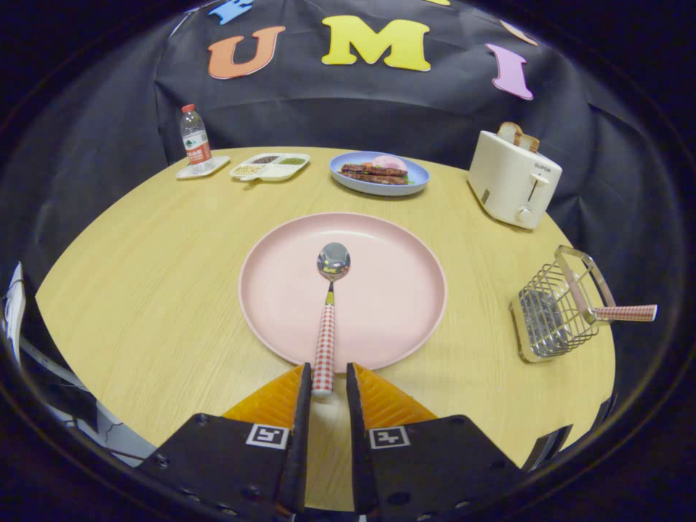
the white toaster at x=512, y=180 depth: 30.1 cm
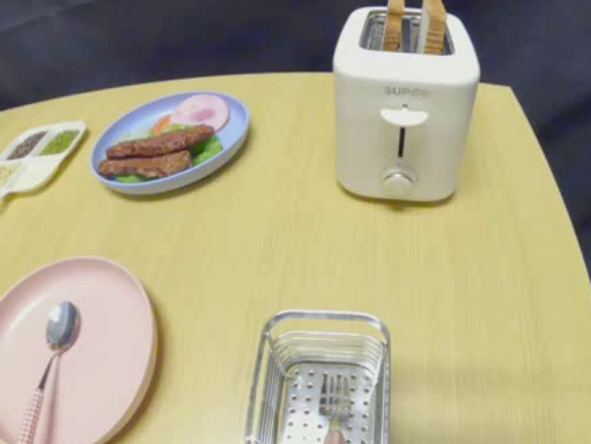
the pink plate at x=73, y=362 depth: 34.0 cm
